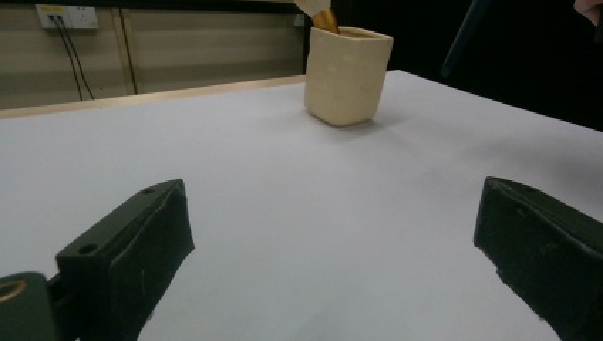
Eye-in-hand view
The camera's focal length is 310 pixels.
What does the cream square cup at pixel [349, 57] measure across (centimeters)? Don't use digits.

Ten centimetres

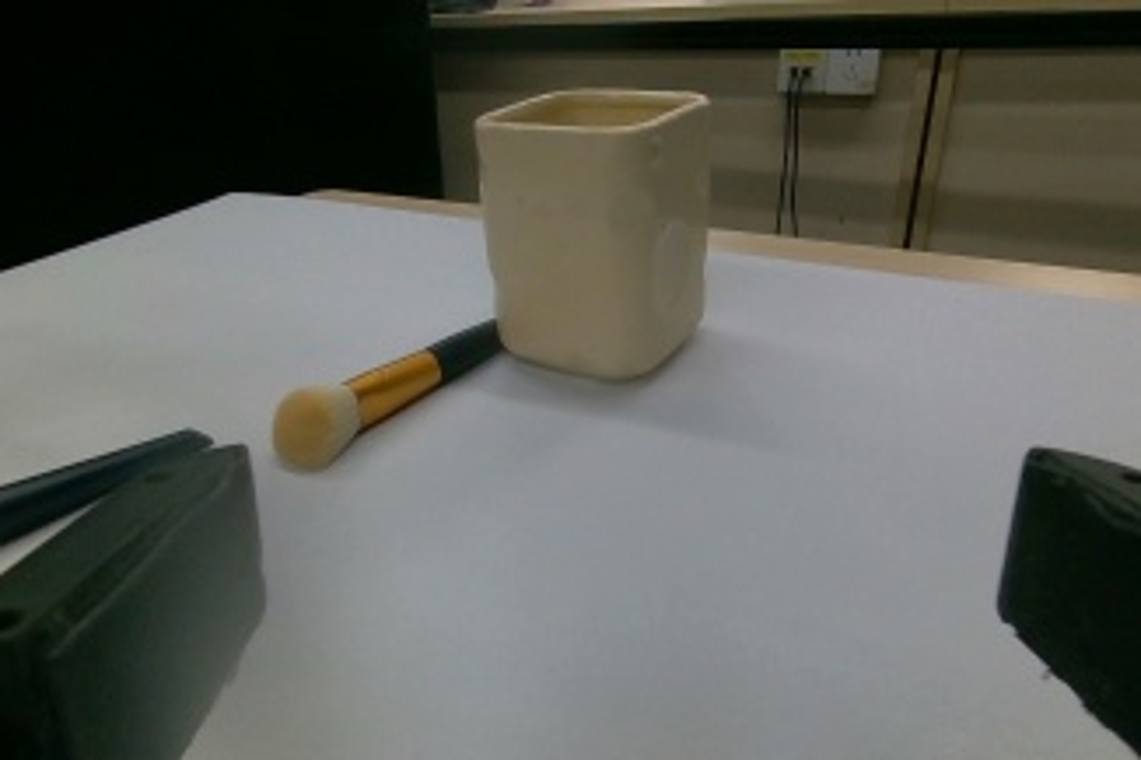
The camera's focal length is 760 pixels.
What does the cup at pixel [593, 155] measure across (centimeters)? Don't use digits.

Ten centimetres

